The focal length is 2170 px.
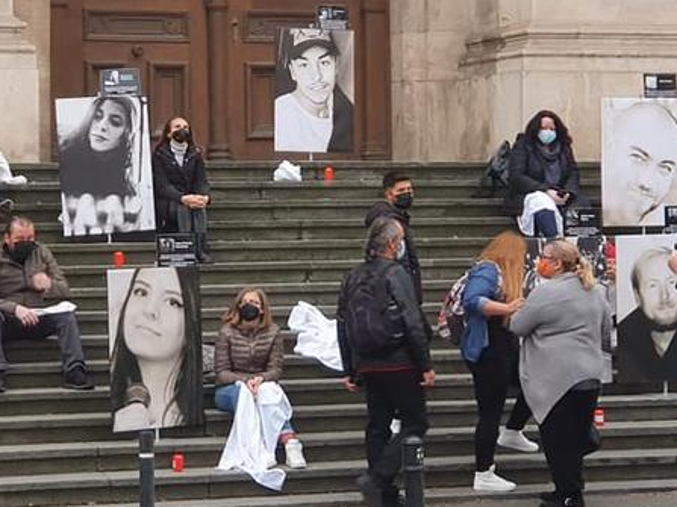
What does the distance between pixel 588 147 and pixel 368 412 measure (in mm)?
7842

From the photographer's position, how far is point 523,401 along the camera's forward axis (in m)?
14.7

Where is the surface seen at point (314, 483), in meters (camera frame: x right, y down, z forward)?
(-0.16, 1.53, 14.42)

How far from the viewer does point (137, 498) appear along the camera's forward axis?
46.2ft

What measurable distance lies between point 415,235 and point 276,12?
4.88 meters

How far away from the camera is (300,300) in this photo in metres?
16.7

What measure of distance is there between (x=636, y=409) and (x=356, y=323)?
317 cm

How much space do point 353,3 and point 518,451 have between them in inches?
341

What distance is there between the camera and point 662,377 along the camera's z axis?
15.7 metres

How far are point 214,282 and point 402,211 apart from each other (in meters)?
1.92

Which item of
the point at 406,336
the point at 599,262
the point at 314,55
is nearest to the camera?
the point at 406,336

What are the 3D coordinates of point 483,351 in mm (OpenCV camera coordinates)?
(957, 648, 14324)

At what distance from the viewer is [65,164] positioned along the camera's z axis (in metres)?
16.9

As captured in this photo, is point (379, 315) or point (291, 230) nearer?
point (379, 315)

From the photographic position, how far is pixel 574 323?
45.3ft

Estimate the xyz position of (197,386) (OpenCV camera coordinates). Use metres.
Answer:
(-0.95, 0.90, 14.56)

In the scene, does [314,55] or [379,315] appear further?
[314,55]

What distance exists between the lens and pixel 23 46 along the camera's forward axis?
19.7 meters

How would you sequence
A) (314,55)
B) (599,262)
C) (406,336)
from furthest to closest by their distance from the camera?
(314,55)
(599,262)
(406,336)

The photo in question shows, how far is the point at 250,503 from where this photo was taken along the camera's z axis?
46.3ft

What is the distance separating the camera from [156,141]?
21.5 meters

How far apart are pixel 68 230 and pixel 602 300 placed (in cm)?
473

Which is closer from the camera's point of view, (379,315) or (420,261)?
(379,315)
